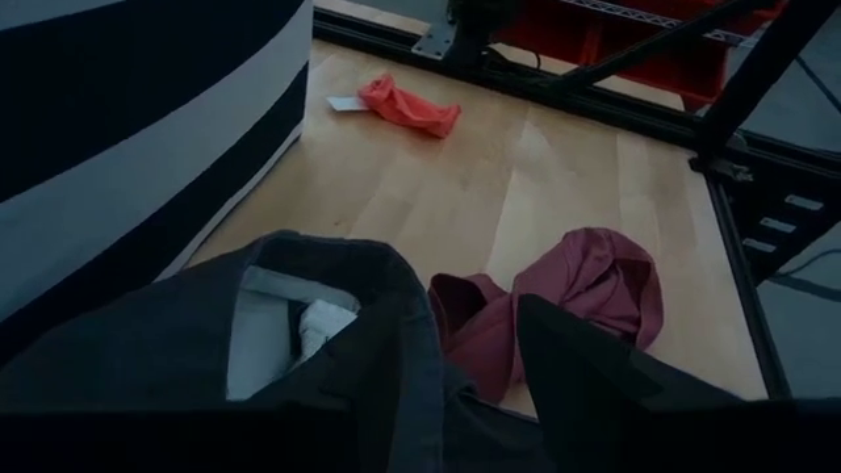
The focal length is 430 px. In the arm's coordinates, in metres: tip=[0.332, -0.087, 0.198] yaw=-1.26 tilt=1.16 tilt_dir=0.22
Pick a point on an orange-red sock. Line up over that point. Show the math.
Orange-red sock: at (401, 107)
Where the gripper would land: below the image
Error right in the image ≈ -0.006 m
Error up in the image ≈ 0.421 m
Image right, in the arm's axes = (cos(yaw), sin(yaw)) = (cos(-1.26), sin(-1.26)) = (0.306, -0.952)
Image up, in the arm's axes = (-sin(yaw), cos(yaw)) = (0.952, 0.306)
Move = error right · image right + error up · image up = -0.006 · (0.306, -0.952) + 0.421 · (0.952, 0.306) = (0.399, 0.135) m
Target = tip + move = (0.332, -0.087) + (0.399, 0.135) = (0.731, 0.048) m
Length of the move = √(0.399² + 0.135²) = 0.421 m
Lined up already (within 0.02 m)? 0.421 ≥ 0.02, so no
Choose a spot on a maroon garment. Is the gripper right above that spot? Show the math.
Maroon garment: at (594, 275)
Where the gripper would land: below the image
Error right in the image ≈ 0.157 m
Error up in the image ≈ 0.159 m
Image right, in the arm's axes = (cos(yaw), sin(yaw)) = (cos(-1.26), sin(-1.26)) = (0.306, -0.952)
Image up, in the arm's axes = (-sin(yaw), cos(yaw)) = (0.952, 0.306)
Move = error right · image right + error up · image up = 0.157 · (0.306, -0.952) + 0.159 · (0.952, 0.306) = (0.199, -0.101) m
Target = tip + move = (0.332, -0.087) + (0.199, -0.101) = (0.531, -0.188) m
Length of the move = √(0.199² + (-0.101)²) = 0.223 m
Lined up (within 0.02 m)? 0.223 ≥ 0.02, so no
